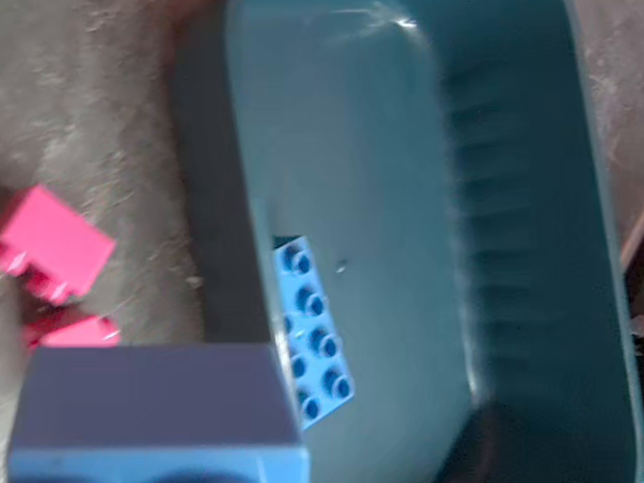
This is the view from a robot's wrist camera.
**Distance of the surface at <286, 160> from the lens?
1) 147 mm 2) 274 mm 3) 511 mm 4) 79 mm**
2

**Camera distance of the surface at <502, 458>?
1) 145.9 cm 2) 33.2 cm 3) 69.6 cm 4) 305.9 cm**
2

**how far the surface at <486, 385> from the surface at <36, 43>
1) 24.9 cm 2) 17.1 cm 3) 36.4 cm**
1

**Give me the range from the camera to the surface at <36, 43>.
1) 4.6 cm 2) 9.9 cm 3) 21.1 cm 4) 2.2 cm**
3

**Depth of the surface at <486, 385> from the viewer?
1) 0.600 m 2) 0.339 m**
2

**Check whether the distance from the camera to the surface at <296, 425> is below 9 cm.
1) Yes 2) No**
1

